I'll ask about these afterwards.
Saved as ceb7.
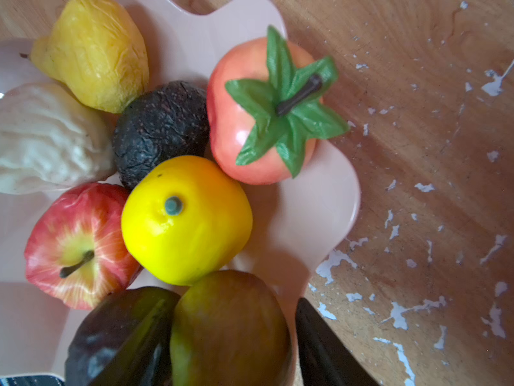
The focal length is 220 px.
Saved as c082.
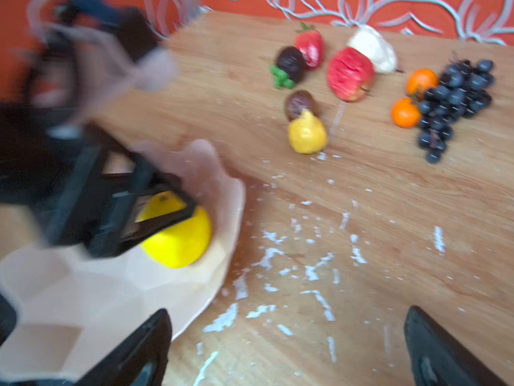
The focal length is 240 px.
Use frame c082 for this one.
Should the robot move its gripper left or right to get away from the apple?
Left
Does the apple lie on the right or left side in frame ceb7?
Left
